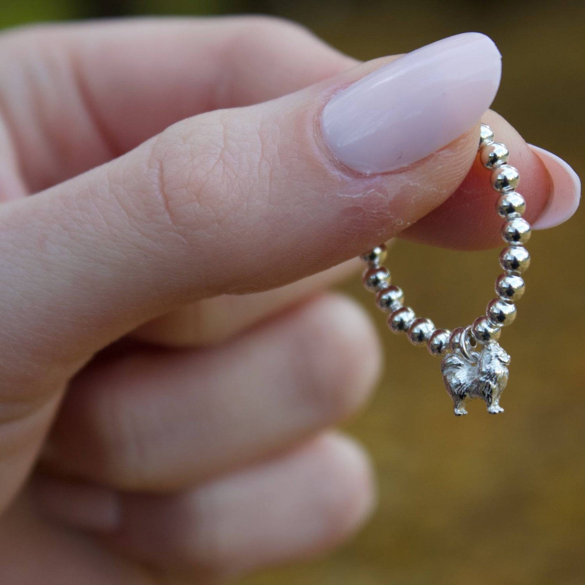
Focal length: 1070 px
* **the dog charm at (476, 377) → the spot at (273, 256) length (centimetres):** 2.5
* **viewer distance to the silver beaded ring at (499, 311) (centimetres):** 11.4
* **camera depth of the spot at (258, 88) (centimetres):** 16.5
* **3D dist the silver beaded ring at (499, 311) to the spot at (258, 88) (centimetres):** 6.7
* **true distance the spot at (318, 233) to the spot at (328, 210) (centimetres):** 0.3
